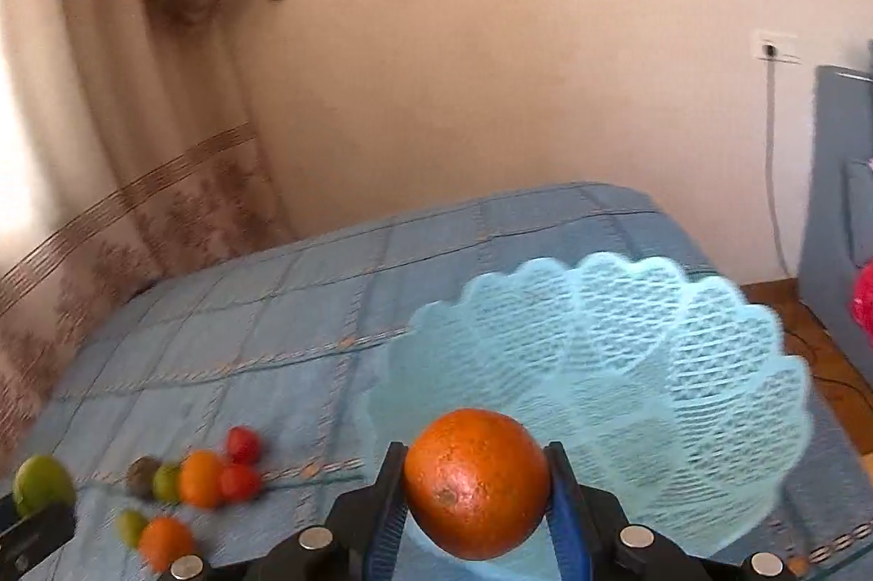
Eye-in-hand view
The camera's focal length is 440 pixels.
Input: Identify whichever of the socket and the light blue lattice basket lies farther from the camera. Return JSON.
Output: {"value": "socket"}
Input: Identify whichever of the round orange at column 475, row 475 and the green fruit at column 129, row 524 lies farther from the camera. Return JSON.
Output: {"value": "green fruit"}
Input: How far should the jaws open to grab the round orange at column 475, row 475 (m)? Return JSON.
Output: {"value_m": 0.037}
